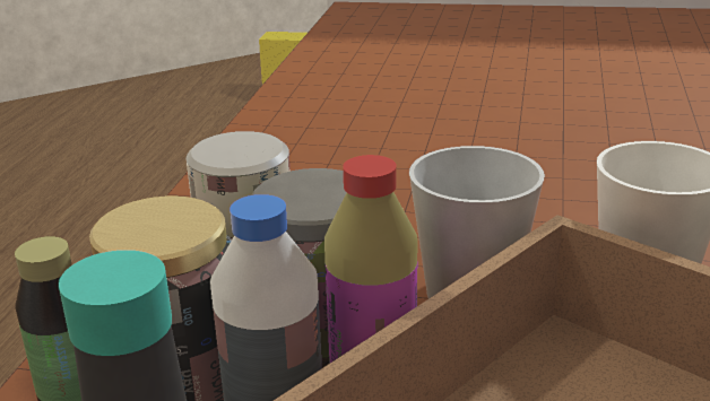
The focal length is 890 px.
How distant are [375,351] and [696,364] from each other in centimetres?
22.1

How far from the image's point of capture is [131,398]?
25.3 centimetres

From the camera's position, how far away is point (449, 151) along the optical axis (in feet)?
2.147

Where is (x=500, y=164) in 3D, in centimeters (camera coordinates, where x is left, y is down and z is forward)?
(-10.5, -2.6, 65.3)

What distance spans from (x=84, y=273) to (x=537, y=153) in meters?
0.688

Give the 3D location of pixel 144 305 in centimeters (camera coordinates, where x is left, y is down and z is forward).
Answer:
(5.8, 2.9, 24.4)

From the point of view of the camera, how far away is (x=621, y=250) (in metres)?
0.574

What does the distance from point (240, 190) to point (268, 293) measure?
0.513 feet

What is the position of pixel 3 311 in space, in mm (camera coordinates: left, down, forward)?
(813, 256, 2026)

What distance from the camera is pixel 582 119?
964 millimetres

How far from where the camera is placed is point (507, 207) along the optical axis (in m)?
0.583

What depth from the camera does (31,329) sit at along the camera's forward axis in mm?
509

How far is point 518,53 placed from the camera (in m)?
1.172

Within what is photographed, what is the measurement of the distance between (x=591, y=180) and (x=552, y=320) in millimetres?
243

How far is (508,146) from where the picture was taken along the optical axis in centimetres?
90.5

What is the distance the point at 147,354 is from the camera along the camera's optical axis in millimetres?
251
